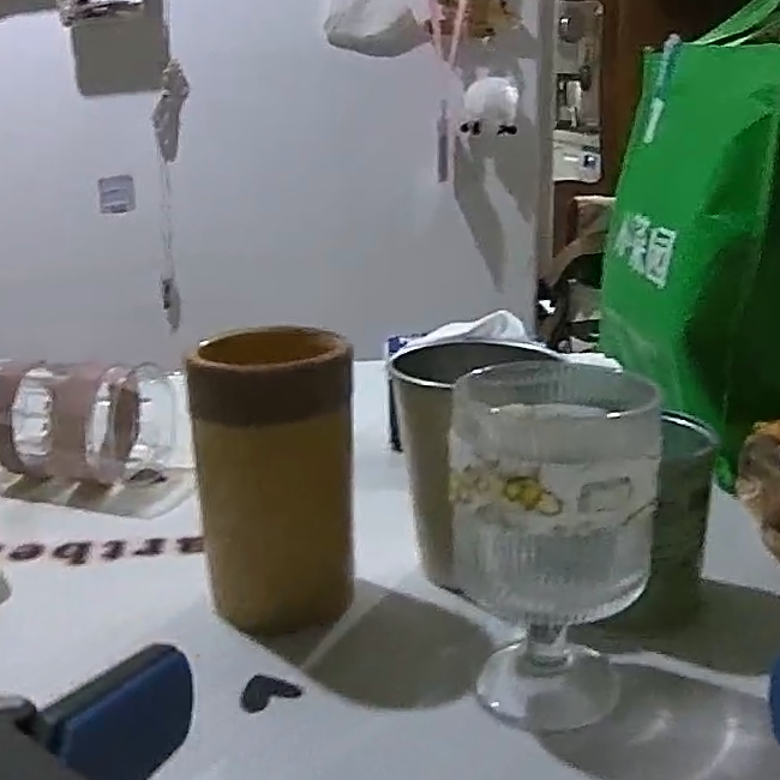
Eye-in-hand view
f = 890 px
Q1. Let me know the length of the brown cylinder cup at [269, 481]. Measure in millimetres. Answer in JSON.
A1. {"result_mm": 139}

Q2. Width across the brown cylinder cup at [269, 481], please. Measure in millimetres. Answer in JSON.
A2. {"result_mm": 67}

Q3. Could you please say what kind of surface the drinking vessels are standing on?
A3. A white tabletop with dark printed markings

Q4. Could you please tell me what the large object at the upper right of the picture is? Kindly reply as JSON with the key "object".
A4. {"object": "green bag"}

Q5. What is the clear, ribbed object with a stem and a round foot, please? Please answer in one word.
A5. Glass

